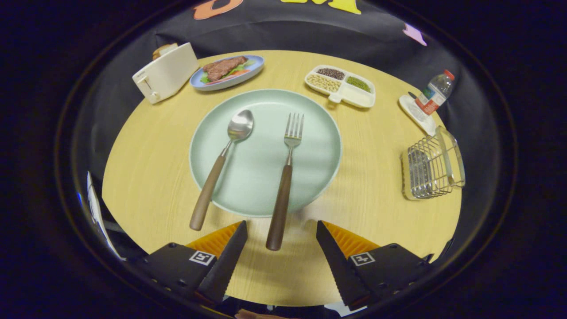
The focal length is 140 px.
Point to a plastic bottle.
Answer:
(435,92)

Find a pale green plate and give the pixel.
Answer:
(310,168)

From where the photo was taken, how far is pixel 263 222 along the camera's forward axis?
0.511 ft

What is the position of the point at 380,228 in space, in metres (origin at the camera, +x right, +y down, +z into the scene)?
(0.132, 0.108, 0.148)

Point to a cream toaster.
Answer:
[165, 73]

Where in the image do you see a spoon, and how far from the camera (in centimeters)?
(221, 164), 16.4 centimeters

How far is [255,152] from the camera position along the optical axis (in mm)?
194

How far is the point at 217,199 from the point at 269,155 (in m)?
0.096

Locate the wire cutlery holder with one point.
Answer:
(432, 166)

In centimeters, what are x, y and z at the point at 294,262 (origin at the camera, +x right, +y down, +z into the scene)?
(0.8, 14.0, 13.0)

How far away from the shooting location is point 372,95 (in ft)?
0.808

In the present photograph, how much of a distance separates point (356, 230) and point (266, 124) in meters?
0.218

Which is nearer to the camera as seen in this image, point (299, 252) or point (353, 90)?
point (299, 252)

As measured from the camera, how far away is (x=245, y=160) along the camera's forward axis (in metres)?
0.188

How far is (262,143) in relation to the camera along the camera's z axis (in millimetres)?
200

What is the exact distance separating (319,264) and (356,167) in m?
0.163

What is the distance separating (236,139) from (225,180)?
0.228 ft

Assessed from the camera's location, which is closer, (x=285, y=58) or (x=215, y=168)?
(x=215, y=168)

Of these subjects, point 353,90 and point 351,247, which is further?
point 353,90

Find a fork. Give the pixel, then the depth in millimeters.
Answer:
(285, 177), 162 millimeters

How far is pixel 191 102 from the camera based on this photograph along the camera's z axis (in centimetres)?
24.9

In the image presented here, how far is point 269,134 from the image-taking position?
8.11 inches

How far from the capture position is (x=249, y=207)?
6.15 inches
